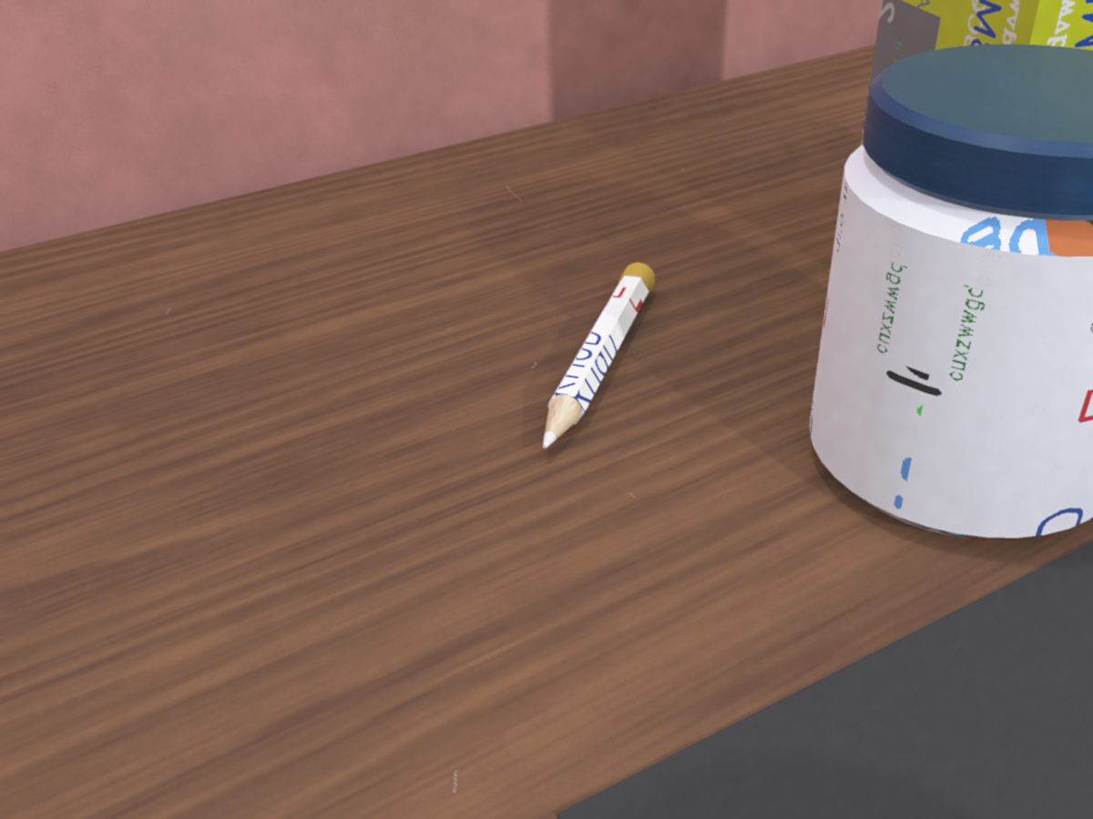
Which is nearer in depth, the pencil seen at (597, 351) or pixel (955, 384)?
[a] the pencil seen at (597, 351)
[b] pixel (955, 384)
b
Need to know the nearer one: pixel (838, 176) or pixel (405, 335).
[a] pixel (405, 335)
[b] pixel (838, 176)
a
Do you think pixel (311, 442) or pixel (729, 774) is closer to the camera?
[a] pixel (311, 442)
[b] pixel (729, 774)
b
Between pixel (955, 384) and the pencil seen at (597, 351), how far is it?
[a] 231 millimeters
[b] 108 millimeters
b
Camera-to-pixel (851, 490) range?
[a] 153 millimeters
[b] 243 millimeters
b
